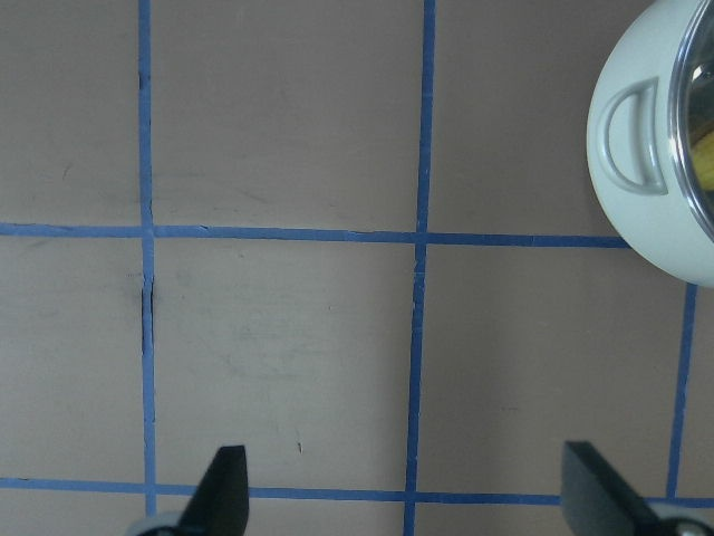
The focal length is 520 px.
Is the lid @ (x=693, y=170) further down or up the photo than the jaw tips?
Up.

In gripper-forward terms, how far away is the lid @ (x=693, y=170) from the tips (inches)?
~6.4 in.

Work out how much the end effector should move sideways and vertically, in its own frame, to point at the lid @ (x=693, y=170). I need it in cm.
Right 19.0 cm and up 10.1 cm.

